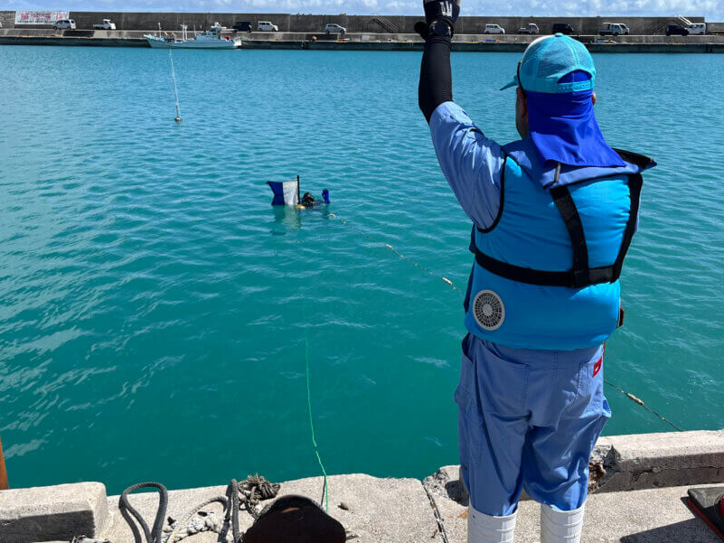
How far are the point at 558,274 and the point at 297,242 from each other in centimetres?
1094

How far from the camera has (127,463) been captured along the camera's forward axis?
649cm

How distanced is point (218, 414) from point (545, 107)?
228 inches

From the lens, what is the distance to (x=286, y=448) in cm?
673

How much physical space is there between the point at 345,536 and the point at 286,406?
14.2 feet

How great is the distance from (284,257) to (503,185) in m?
10.2

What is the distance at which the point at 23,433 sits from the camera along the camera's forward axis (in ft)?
23.0

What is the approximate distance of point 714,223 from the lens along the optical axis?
13.9 meters

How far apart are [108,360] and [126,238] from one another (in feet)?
16.2

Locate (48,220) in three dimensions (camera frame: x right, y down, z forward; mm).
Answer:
(-6594, -1085, 13855)

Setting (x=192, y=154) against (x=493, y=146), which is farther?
(x=192, y=154)

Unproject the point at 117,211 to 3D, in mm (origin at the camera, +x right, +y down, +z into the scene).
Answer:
(-5398, -1317, 14504)

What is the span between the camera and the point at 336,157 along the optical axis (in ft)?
68.3

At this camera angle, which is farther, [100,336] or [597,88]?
[597,88]

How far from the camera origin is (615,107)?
31.9m

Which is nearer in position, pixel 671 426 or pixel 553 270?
pixel 553 270

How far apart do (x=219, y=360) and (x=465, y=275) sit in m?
4.79

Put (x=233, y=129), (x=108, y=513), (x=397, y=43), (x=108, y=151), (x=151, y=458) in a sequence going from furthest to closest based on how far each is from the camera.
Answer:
1. (x=397, y=43)
2. (x=233, y=129)
3. (x=108, y=151)
4. (x=151, y=458)
5. (x=108, y=513)

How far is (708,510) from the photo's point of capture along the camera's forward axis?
3590 millimetres

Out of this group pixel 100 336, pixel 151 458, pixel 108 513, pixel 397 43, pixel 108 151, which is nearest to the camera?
pixel 108 513

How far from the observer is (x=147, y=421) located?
7.10 m

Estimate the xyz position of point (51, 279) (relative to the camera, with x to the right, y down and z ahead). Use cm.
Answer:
(-507, 13, 1077)

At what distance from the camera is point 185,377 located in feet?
26.0
